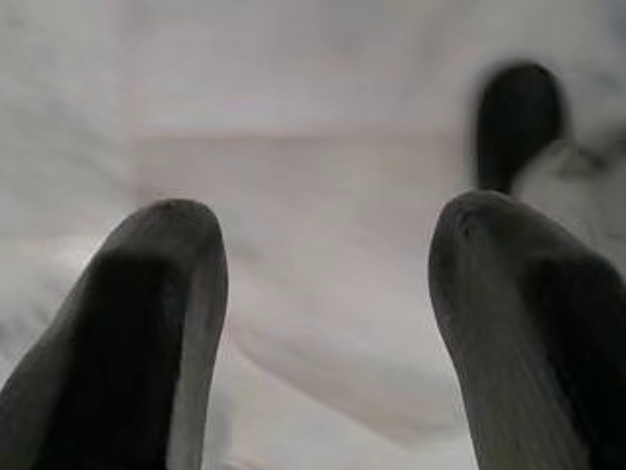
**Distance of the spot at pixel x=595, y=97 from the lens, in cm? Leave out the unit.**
61.0

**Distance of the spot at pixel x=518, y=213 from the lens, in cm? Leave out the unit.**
9.0

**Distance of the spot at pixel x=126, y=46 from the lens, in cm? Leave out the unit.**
70.0

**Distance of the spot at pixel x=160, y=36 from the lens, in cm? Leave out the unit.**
68.8

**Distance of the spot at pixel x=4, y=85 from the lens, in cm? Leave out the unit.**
74.1

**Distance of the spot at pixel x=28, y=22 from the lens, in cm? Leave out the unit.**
72.9

